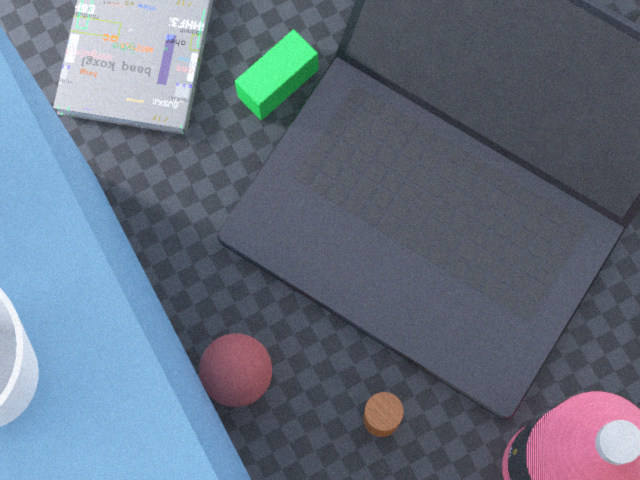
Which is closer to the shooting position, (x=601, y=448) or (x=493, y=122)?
(x=601, y=448)

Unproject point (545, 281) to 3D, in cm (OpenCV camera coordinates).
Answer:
(21.2, 3.9, 125.6)

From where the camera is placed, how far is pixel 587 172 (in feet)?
4.093

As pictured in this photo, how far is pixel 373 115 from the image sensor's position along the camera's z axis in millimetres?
1296

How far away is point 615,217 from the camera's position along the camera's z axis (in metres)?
1.266

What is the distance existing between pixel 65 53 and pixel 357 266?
0.355 meters

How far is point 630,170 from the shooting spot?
122.2 centimetres

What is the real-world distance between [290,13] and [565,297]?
391mm

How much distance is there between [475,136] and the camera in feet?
4.223

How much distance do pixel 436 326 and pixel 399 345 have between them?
0.039m

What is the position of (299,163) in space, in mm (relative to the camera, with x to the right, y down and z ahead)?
(-20, -74, 1285)

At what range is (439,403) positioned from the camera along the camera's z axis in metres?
1.244

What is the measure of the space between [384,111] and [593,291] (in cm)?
26.4

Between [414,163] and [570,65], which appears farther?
[414,163]

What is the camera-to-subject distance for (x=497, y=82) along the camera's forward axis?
123.3 cm

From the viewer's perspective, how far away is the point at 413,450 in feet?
4.049
